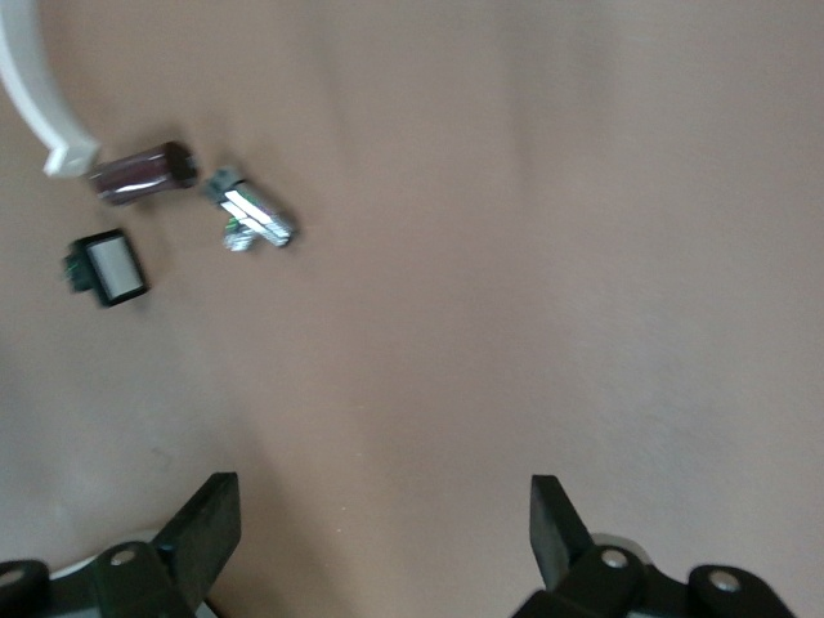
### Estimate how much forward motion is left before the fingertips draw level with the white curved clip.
0.172 meters.

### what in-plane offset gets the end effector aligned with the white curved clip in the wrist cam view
Left 0.239 meters, up 0.201 meters.

